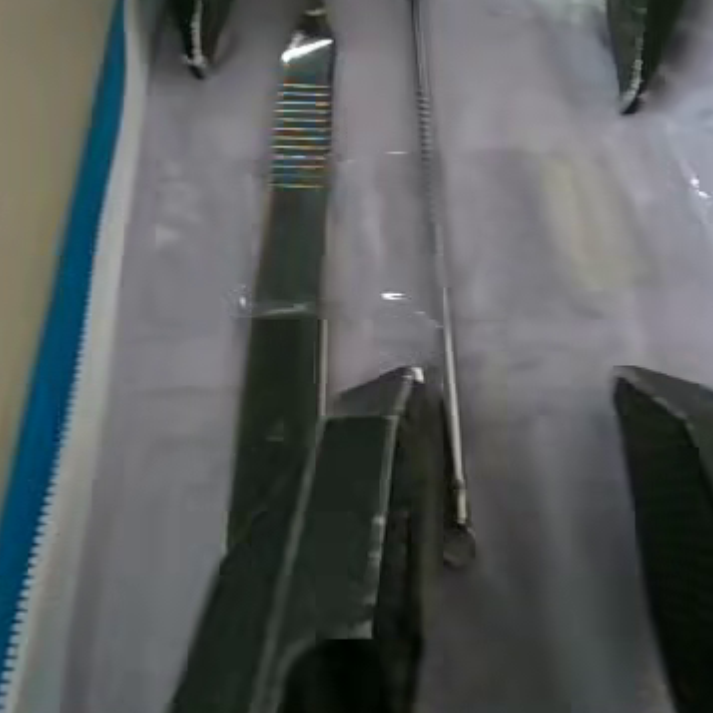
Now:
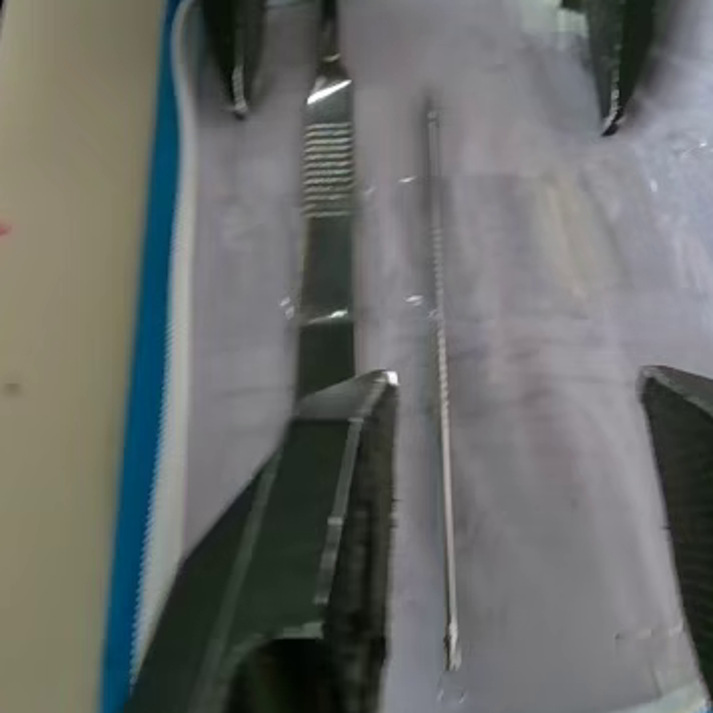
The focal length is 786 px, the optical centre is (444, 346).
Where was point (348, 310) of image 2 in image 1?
[315, 303]
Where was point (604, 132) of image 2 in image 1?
[624, 110]
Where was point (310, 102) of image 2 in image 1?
[284, 60]
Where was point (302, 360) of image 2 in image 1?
[252, 359]
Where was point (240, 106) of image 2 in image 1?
[198, 61]
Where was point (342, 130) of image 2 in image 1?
[321, 93]
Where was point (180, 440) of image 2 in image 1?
[92, 448]
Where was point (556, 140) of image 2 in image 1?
[570, 113]
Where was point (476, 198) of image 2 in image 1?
[474, 174]
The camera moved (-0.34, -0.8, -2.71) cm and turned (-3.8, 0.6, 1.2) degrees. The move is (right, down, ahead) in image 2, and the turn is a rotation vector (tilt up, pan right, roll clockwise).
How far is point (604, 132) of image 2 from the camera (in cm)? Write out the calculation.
In image 1: (624, 110)
Lens distortion: small
With the camera's turn undone = (624, 110) rotated by (3.8, -0.6, -1.2) degrees = (614, 49)
Disparity in y = 49 - 132 = -83 px
Pixels from centre = 49 - 346 = -297 px
Depth = (focal length × move down - pixels from centre × move ahead) / disparity = (786 × (-0.8) - (-297) × (-2.71)) / (-83) = (-628.8 - 804.87) / (-83) = -1433.67 / (-83) = 17.3 cm
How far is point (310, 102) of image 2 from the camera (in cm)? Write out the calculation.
In image 1: (284, 60)
Lens distortion: small
With the camera's turn undone = (284, 60) rotated by (3.8, -0.6, -1.2) degrees = (264, 2)
Disparity in y = 2 - 102 = -100 px
Pixels from centre = 2 - 346 = -344 px
Depth = (focal length × move down - pixels from centre × move ahead) / disparity = (786 × (-0.8) - (-344) × (-2.71)) / (-100) = (-628.8 - 932.24) / (-100) = -1561.04 / (-100) = 15.6 cm
